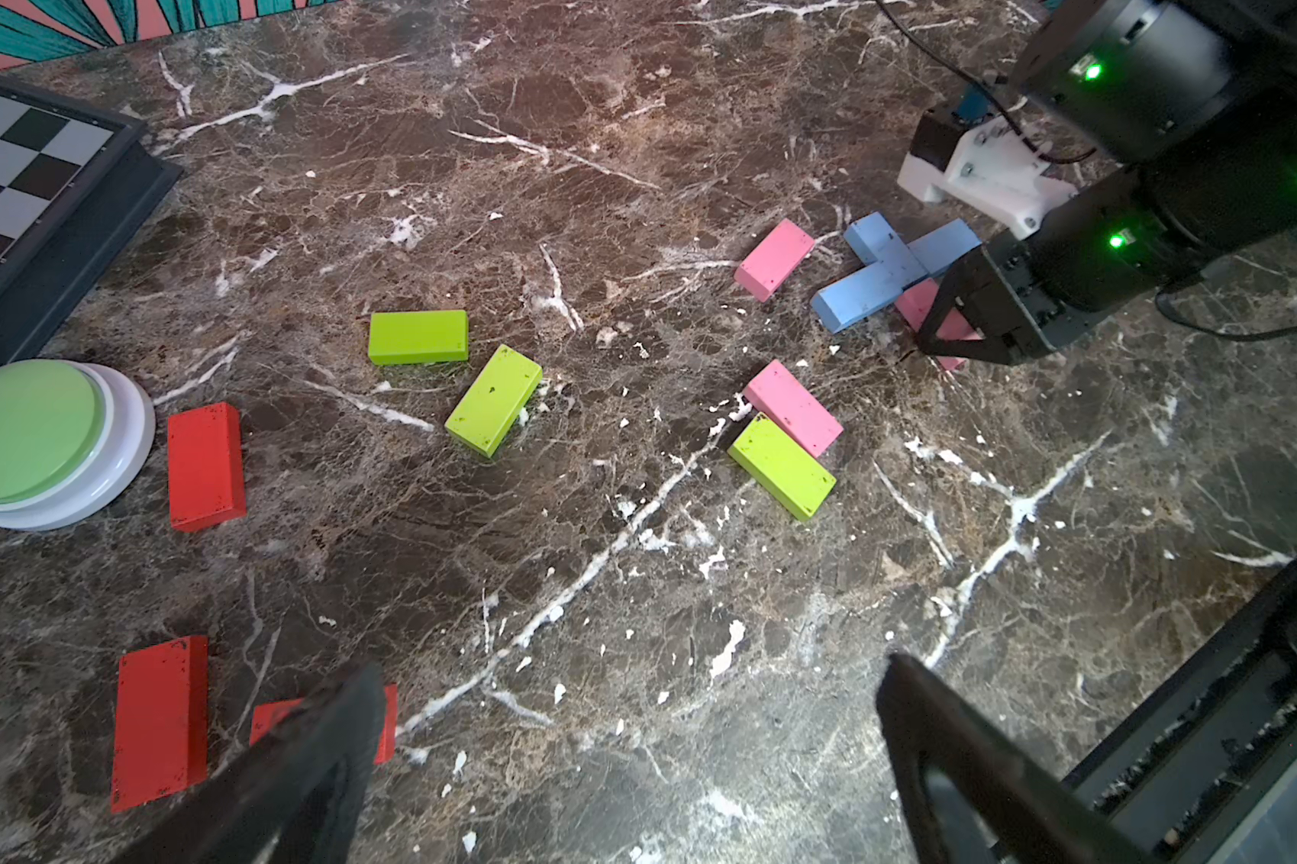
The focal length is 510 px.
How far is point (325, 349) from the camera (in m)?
0.326
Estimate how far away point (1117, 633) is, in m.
0.312
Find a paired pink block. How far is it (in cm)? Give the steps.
Position in the image: (781, 398)
Opposite edges: (758, 375), (828, 445)
Apparent span = √((828 - 758)² + (445 - 375)²) = 99 px
Real span ≈ 6.0 cm
Depth = focal length · real span / apparent span = 510 · 6.0 / 99 = 30.9 cm
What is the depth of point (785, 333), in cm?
36.8
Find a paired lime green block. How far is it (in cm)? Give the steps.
Position in the image: (414, 337)
Opposite edges: (370, 339), (467, 335)
Apparent span = √((467 - 370)² + (339 - 335)²) = 97 px
Real span ≈ 5.9 cm
Depth = focal length · real span / apparent span = 510 · 5.9 / 97 = 31.0 cm
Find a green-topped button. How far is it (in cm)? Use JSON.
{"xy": [43, 394], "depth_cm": 26.4}
